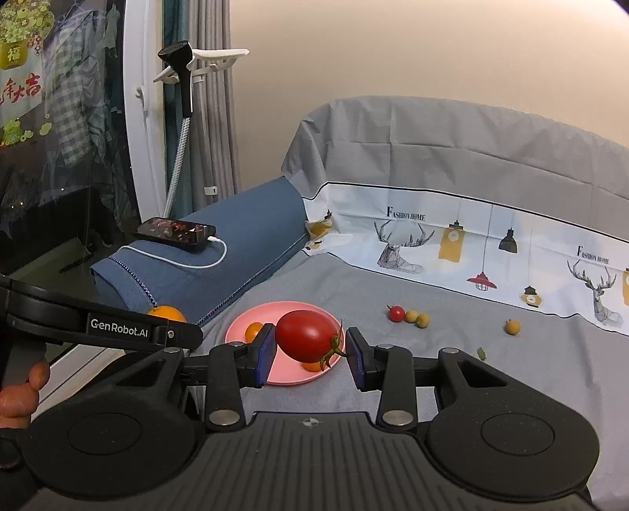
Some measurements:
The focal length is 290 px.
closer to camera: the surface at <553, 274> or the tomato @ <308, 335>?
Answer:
tomato @ <308, 335>
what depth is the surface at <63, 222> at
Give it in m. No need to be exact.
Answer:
1.25
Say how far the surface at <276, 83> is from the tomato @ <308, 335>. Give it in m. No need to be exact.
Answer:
1.13
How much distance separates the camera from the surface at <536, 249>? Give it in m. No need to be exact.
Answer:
0.64
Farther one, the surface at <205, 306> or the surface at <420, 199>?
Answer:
surface at <420, 199>
